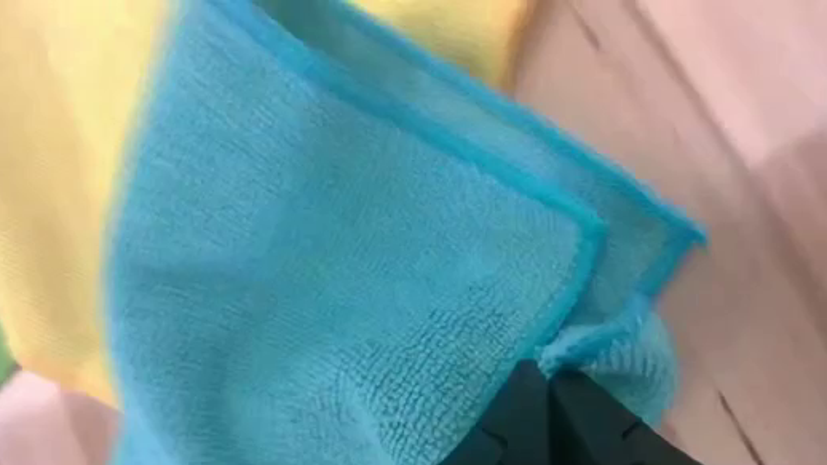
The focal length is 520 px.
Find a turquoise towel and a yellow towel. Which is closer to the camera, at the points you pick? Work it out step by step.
Turquoise towel: at (380, 242), depth ≈ 13.6 cm
Yellow towel: at (64, 53), depth ≈ 23.2 cm
Comparison: 13.6 < 23.2
Closer to the camera: turquoise towel
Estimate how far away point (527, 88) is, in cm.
13.8
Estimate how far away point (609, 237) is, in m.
0.13
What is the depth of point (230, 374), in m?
0.14
